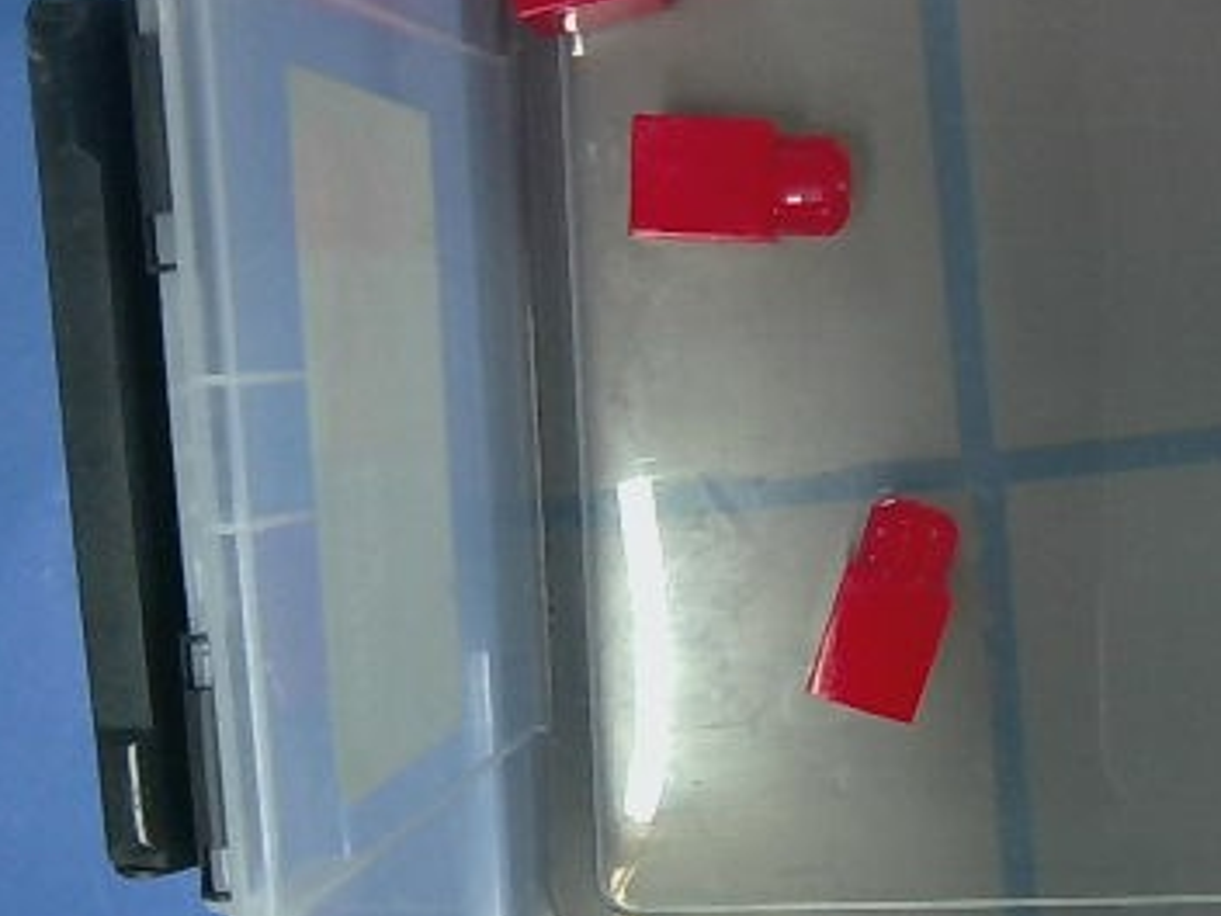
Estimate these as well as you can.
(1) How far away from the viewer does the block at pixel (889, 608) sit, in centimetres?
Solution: 44.0 centimetres
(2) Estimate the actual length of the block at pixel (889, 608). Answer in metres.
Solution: 0.060 metres
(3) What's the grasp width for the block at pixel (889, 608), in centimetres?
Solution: 3.2 centimetres
